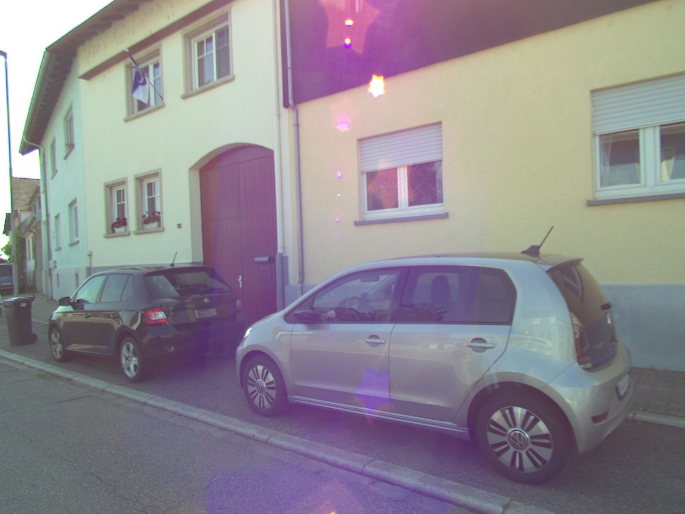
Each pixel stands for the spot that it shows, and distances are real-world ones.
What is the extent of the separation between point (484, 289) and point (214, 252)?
26.0 ft

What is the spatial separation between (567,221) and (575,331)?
351 centimetres

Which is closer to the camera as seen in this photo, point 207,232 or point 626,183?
point 626,183

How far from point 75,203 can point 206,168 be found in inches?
291

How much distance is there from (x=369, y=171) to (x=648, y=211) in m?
3.88

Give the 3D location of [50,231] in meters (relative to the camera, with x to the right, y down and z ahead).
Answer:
(-12.64, -1.08, 20.15)

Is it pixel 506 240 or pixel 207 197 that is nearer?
pixel 506 240

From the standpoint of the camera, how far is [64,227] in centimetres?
1662

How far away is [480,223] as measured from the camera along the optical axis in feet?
21.7

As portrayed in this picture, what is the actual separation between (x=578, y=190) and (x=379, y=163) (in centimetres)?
296

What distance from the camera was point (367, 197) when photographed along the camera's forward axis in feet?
25.7

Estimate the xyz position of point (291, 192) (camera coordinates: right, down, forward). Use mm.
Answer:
(-925, -1133, 8552)

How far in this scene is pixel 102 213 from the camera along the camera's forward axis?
12.5m

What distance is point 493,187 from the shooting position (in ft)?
21.5

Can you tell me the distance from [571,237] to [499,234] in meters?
0.87

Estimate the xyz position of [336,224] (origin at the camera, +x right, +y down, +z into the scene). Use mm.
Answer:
(-113, -523, 7993)

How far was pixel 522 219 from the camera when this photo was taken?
632cm

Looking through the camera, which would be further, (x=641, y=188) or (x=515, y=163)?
(x=515, y=163)

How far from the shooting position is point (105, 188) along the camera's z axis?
486 inches

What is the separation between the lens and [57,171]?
17761mm

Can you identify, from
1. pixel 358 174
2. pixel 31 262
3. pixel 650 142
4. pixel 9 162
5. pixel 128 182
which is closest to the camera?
pixel 650 142

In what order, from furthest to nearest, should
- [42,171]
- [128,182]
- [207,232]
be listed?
[42,171] > [128,182] > [207,232]

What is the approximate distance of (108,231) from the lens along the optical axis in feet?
40.7
